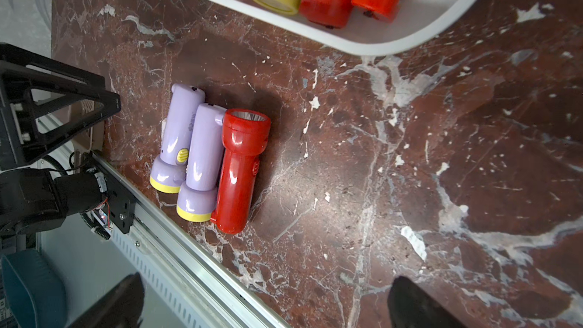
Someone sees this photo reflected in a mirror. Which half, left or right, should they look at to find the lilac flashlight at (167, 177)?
right
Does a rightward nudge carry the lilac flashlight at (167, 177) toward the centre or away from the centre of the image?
toward the centre
